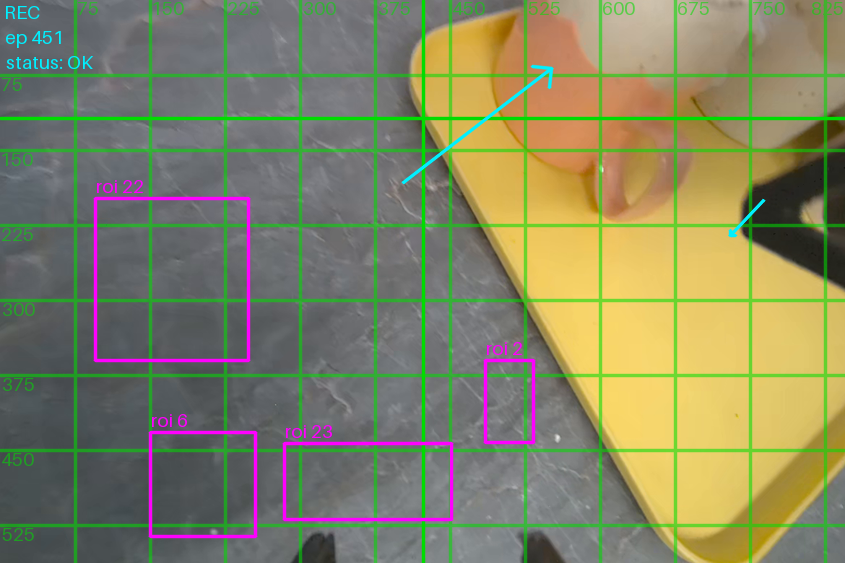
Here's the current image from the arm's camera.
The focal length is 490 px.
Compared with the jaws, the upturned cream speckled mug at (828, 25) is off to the right.
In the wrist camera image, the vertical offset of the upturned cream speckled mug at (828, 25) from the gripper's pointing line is 8.5 centimetres up.
